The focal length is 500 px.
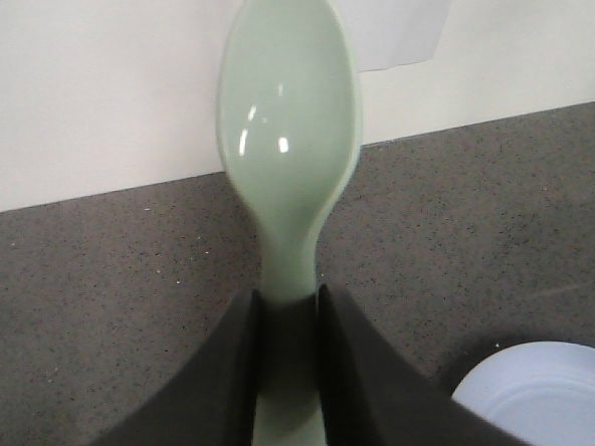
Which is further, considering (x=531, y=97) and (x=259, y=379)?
(x=531, y=97)

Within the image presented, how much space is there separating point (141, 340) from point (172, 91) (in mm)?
234

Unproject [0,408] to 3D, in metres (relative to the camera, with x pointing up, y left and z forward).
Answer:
(-0.157, 0.252, 0.429)

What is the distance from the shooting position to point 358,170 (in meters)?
0.577

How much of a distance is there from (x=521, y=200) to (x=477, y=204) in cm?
4.8

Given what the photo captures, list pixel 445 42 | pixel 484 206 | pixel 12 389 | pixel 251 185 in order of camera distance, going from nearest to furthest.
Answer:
pixel 251 185 < pixel 12 389 < pixel 445 42 < pixel 484 206

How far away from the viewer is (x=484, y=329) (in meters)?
0.466

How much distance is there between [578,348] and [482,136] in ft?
0.904

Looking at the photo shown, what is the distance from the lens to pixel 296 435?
0.112 meters

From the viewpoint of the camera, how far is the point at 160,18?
0.404 meters

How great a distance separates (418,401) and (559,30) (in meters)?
0.569

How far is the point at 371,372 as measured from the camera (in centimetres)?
8.1

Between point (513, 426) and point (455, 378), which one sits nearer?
point (513, 426)

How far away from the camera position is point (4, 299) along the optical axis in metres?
0.484

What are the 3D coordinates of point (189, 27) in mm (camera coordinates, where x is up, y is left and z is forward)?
(168, 92, 418)

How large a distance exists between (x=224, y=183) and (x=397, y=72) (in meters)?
0.225

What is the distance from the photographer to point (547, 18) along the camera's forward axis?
507 millimetres

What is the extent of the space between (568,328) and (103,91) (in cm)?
47.6

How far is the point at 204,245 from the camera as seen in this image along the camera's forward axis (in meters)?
0.519

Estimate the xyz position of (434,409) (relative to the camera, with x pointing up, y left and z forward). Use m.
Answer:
(-0.026, -0.019, 0.071)

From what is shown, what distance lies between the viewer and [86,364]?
0.450 m

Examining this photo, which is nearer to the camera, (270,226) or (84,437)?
(270,226)

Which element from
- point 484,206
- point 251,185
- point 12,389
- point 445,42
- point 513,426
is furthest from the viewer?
point 484,206
